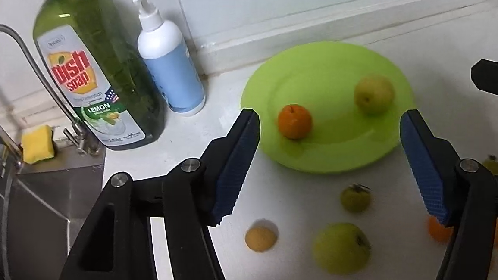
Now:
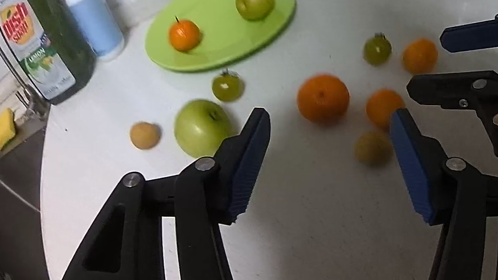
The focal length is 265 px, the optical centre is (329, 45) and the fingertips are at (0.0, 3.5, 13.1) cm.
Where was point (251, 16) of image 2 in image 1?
[370, 111]
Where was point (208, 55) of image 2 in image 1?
[327, 154]
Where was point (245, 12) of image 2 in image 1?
[366, 107]
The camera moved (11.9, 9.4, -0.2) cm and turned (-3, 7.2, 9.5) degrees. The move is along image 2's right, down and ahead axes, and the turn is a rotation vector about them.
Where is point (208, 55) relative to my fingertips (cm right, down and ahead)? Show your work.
Same point in image 1: (327, 154)
Lens distortion: too large to triangulate
Depth ~ 28.4 cm
Right of the camera ~ -13.9 cm
Down from the camera ~ 1.1 cm
From the fingertips = (right, down, depth) - fingertips = (-13.9, 1.1, 28.4) - (0.0, 3.5, 13.1) = (-13.9, -2.4, 15.3) cm
Between the fingers? no
